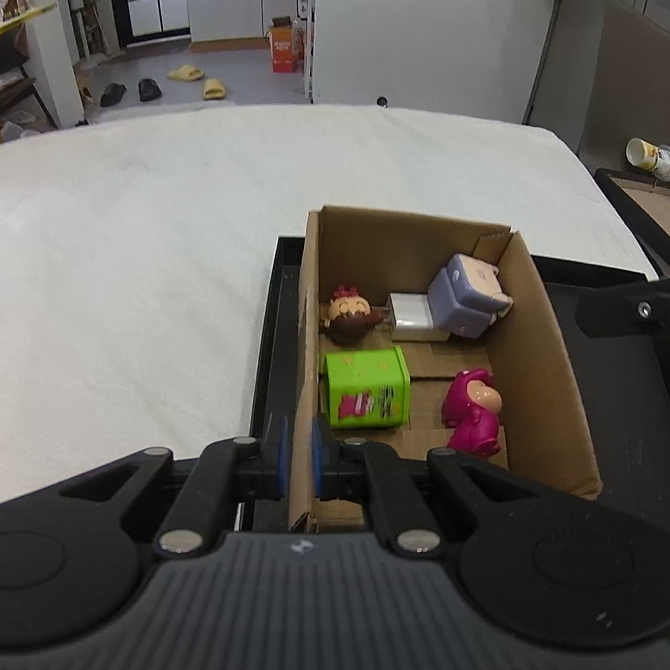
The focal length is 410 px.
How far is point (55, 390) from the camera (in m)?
0.29
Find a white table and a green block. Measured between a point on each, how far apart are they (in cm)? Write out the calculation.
White table: at (87, 289), depth ≈ 36.0 cm
Green block: at (367, 387), depth ≈ 24.4 cm
Gap across the image ≈ 25.9 cm
Depth gap = 36.0 - 24.4 = 11.6 cm
Total distance = sqrt(gap across the image^2 + depth gap^2) = sqrt(25.9^2 + 11.6^2) = 28.4 cm
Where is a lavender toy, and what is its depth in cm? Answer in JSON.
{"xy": [468, 294], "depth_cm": 25.9}
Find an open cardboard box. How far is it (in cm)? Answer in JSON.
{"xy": [539, 338], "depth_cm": 22.7}
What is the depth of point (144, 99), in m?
1.70
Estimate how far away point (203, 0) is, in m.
1.89
